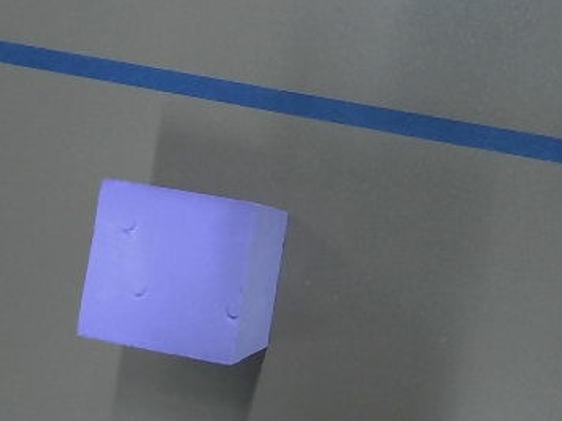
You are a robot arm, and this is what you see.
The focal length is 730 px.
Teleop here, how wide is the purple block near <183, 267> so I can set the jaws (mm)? 76 mm.
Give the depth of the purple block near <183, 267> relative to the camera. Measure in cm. 26.9 cm.
